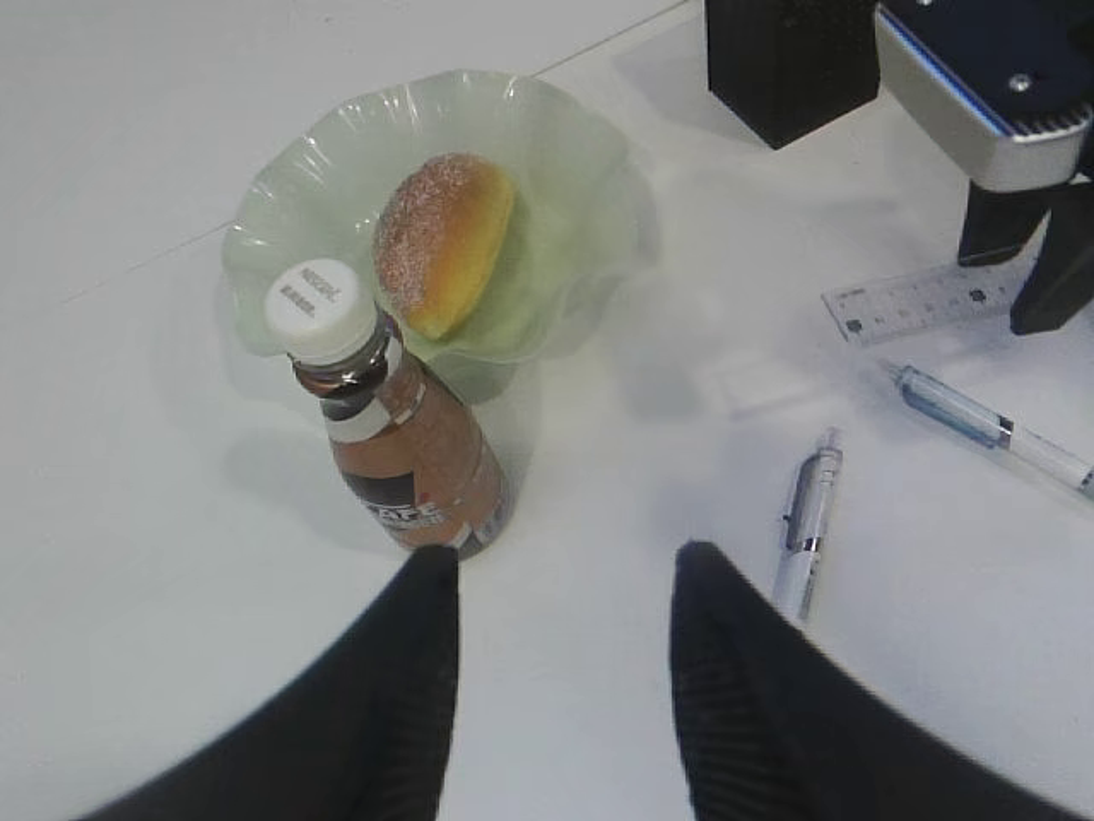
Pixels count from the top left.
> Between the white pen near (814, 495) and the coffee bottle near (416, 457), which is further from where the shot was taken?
The white pen
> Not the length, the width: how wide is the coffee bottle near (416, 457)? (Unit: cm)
Approx. 4.6cm
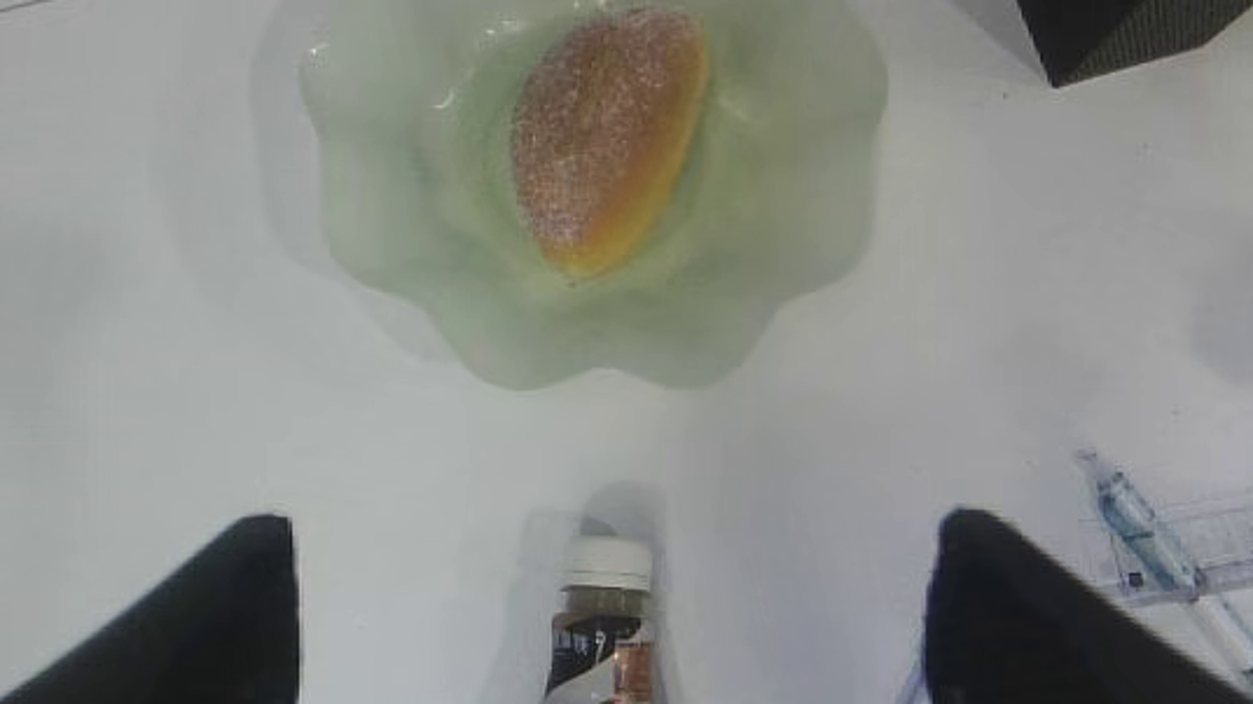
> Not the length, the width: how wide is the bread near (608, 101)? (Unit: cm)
Approx. 6.6cm
